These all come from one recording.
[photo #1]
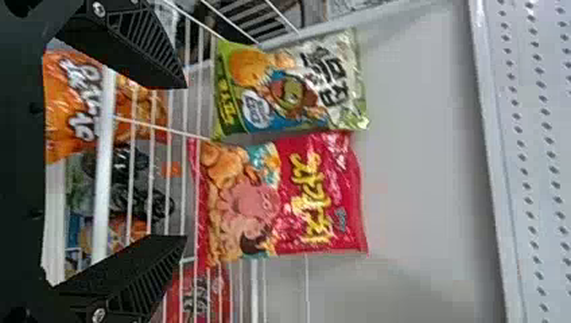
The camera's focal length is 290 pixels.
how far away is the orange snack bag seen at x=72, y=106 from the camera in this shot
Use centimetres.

40.6 cm

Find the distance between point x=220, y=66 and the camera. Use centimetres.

41.4 cm

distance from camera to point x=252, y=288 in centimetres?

48.0 cm

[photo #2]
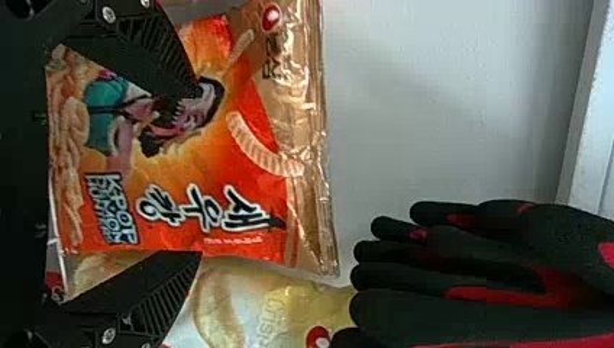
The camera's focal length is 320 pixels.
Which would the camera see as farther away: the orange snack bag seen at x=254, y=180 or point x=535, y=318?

the orange snack bag seen at x=254, y=180

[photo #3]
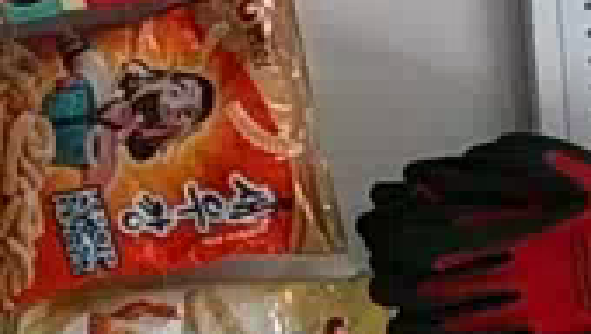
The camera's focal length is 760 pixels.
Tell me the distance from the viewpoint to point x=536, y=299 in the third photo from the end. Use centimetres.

31.3 cm

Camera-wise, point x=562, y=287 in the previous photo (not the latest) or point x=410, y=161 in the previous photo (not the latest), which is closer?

point x=562, y=287 in the previous photo (not the latest)

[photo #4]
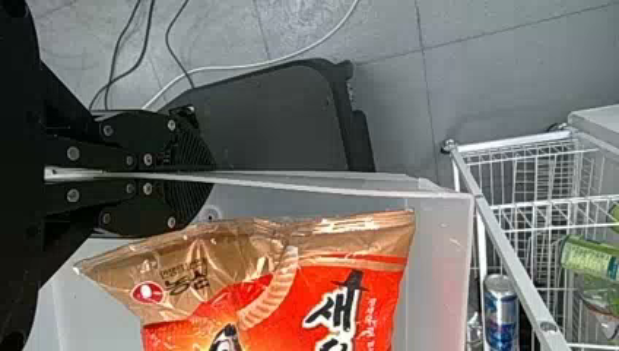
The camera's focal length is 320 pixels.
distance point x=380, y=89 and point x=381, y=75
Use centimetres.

3.9 cm

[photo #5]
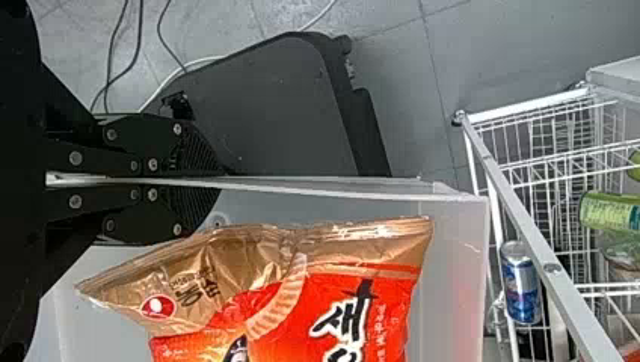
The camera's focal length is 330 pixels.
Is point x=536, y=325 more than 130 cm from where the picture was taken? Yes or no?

no

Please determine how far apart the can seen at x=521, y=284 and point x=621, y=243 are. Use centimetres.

14.0 cm

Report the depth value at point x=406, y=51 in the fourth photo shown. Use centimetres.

81.6 cm

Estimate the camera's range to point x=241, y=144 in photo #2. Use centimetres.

16.9 cm

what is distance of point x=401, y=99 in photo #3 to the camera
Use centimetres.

49.9 cm

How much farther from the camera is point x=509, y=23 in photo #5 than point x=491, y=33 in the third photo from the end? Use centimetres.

24.7 cm

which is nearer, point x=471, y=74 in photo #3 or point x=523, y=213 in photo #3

point x=523, y=213 in photo #3

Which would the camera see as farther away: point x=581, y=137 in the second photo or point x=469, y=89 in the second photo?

point x=469, y=89 in the second photo

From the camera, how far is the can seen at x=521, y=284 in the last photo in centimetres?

51.2 cm

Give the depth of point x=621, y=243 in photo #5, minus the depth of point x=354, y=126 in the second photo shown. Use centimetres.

21.9 cm

